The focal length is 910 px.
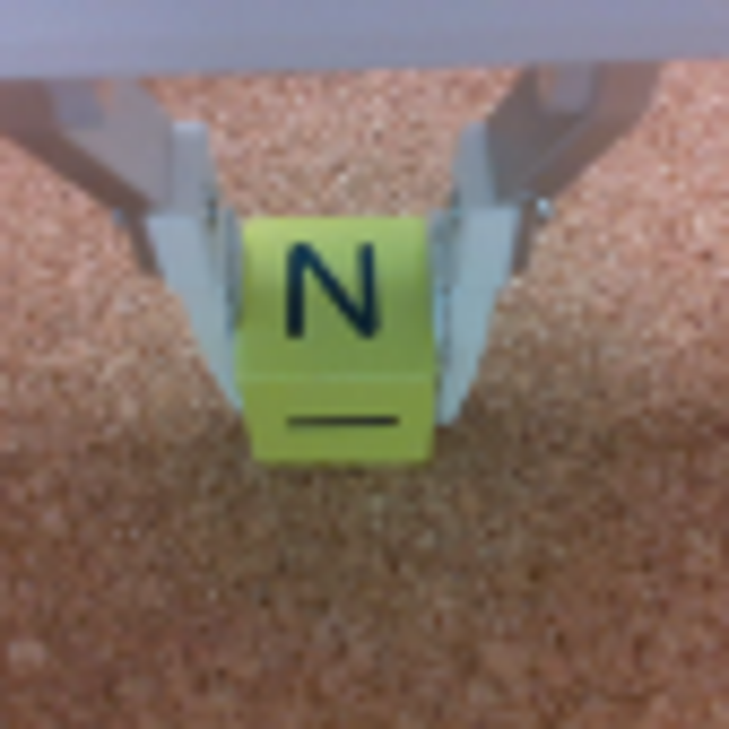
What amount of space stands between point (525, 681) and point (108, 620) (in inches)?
2.97

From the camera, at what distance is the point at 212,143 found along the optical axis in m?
0.228

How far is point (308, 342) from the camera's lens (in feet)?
0.537

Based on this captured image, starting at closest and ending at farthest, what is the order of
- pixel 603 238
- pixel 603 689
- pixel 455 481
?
pixel 603 689, pixel 455 481, pixel 603 238

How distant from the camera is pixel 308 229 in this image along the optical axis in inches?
6.82

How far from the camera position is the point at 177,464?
18.3 cm

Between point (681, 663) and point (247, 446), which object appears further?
point (247, 446)

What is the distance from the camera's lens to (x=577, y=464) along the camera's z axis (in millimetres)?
180

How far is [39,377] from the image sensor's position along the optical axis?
19.4 centimetres

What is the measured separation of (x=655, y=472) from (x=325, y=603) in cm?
6.8

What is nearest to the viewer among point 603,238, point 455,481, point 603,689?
point 603,689

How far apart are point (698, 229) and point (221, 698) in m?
0.143

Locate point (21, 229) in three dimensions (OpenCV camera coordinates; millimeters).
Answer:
(-82, -32, 215)

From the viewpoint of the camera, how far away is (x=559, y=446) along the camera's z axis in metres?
0.182

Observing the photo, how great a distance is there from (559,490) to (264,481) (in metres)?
0.058

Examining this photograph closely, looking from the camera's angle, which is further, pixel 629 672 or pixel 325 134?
pixel 325 134

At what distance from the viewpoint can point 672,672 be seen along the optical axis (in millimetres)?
160

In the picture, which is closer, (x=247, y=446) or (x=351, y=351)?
(x=351, y=351)

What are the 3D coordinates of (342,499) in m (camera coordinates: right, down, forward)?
(-0.006, 0.026, 0.178)

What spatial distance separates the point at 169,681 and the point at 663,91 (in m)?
0.180

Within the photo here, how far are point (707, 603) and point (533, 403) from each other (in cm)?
4.9

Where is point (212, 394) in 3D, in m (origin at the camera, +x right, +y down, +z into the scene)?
(-0.034, 0.006, 0.191)

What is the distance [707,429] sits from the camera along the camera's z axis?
0.183m
